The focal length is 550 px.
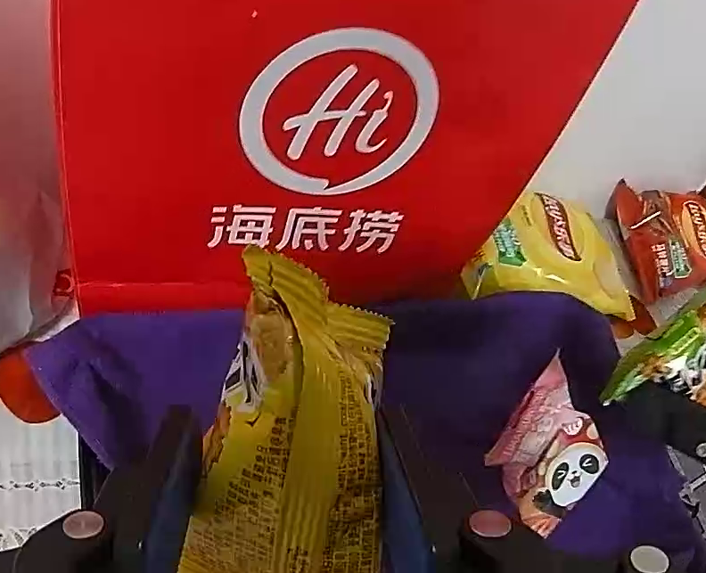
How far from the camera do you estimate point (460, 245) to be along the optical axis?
306 mm

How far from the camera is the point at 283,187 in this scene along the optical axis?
239 mm

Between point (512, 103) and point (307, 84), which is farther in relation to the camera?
point (512, 103)

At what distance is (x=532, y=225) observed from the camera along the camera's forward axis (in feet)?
1.33

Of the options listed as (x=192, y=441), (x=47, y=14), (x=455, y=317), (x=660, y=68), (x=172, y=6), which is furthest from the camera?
(x=660, y=68)

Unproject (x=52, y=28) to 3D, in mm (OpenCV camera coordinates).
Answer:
(-96, -85, 144)

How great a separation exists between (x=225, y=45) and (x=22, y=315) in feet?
0.59

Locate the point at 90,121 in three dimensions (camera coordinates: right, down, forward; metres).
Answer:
(-0.095, -0.061, 0.178)

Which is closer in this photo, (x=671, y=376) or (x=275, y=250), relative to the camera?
(x=671, y=376)

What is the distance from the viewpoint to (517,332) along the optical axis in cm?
36.1

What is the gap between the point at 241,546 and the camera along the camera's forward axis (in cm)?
9.8

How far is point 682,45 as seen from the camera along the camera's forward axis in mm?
381

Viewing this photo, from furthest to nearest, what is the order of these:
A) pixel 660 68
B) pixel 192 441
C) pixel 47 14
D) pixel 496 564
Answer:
pixel 660 68, pixel 47 14, pixel 192 441, pixel 496 564

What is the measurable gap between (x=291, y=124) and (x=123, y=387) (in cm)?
15.0

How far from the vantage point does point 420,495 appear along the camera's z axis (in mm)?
85

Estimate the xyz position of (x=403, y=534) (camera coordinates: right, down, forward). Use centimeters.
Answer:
(1.0, 4.2, 8.7)

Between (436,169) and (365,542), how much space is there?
0.19m

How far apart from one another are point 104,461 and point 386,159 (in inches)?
7.18

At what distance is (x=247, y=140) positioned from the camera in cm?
21.1

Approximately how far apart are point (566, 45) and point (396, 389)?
0.686 ft

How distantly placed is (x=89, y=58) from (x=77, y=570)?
0.526 ft

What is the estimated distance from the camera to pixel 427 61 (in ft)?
0.66

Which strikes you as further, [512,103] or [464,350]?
[464,350]
